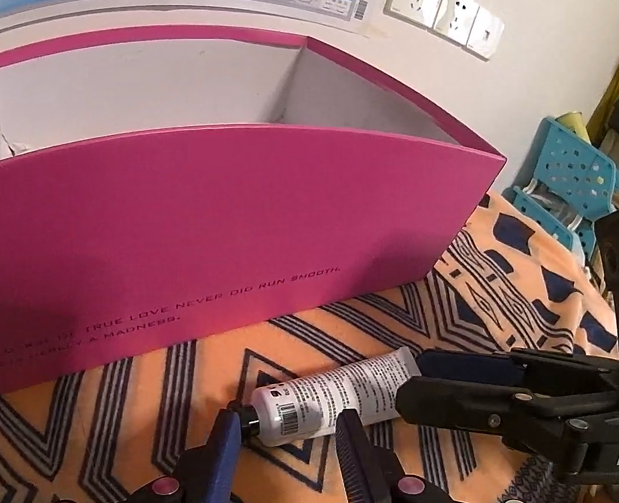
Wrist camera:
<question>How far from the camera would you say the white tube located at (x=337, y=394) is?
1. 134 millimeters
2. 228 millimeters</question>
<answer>1</answer>
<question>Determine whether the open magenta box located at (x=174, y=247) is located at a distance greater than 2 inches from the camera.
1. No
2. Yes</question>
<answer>2</answer>
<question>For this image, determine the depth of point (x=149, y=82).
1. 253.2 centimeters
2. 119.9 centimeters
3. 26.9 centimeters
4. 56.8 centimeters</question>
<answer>3</answer>
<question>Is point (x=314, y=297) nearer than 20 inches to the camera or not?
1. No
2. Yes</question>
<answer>2</answer>
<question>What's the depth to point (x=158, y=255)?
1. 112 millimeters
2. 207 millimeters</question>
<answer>1</answer>
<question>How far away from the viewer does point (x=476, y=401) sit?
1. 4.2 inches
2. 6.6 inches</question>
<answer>1</answer>
